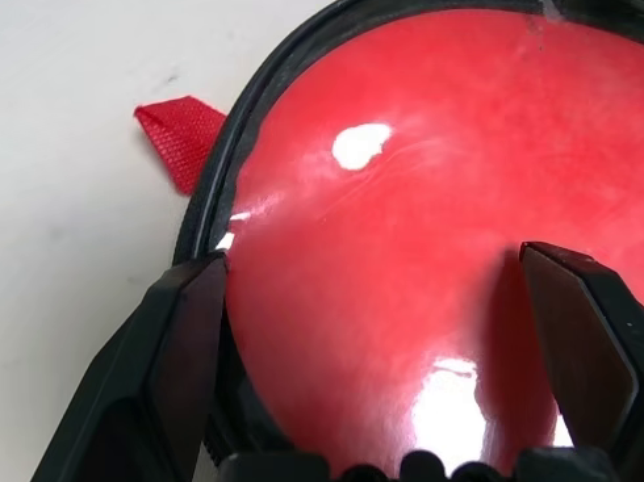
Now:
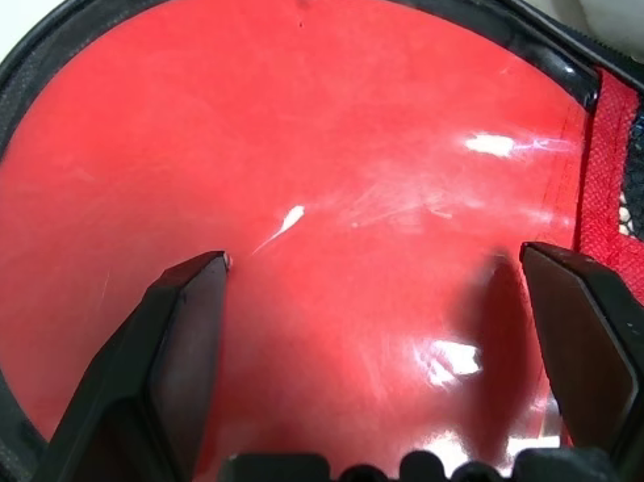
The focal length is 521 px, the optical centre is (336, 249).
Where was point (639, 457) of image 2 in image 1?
on the gripper
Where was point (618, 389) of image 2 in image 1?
on the gripper
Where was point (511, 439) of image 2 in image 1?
out of view
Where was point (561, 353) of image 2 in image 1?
on the gripper
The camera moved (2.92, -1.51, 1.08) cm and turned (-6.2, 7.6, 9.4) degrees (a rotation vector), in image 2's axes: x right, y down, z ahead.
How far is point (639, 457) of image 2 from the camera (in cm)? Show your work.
Same point in image 1: it moves with the camera, so can't triangulate
Estimated depth: about 7.9 cm
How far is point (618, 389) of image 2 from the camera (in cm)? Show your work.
Same point in image 1: it moves with the camera, so can't triangulate
Estimated depth: about 7.9 cm
